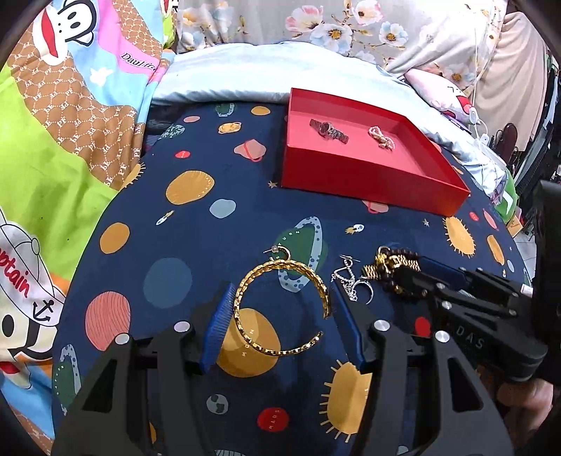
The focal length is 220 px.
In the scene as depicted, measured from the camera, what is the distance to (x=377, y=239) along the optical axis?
0.635 ft

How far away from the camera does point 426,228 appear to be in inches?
8.41

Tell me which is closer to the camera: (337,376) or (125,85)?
(337,376)

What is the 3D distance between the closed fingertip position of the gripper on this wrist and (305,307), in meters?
0.032

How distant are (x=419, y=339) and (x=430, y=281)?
3.35 inches

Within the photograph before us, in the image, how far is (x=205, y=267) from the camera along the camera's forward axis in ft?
0.508

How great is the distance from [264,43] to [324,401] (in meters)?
1.273

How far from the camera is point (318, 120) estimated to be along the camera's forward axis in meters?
0.348

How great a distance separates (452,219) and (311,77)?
47.2 centimetres

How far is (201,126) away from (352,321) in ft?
1.105

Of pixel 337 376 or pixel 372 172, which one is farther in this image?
pixel 372 172

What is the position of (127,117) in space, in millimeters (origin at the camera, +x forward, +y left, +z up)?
(252, 250, 180)

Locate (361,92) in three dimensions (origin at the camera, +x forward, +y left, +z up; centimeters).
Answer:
(45.7, -21.2, 35.5)

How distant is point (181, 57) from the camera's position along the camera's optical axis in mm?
562

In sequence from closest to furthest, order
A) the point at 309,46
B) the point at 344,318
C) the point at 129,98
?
the point at 344,318 → the point at 129,98 → the point at 309,46

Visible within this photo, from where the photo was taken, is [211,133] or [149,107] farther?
[149,107]

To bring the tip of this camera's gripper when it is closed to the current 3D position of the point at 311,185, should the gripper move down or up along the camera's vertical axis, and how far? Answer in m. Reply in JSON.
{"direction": "up", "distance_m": 0.078}

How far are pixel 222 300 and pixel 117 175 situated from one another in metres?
0.278

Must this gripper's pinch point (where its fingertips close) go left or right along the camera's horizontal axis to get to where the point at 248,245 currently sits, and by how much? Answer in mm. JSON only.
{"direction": "left", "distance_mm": 25}

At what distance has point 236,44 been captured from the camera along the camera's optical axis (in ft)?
2.475

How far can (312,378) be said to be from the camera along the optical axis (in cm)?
11.4

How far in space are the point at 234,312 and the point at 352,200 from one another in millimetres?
168

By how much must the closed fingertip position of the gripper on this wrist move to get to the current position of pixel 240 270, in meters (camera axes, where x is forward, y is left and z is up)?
(0.027, 0.030, 0.003)

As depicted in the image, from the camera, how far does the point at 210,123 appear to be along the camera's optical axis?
1.009 feet

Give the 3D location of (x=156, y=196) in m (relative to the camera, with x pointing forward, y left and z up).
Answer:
(0.194, 0.127, 0.032)

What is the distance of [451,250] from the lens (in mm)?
199

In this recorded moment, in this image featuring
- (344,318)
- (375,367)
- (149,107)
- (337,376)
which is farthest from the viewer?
(149,107)
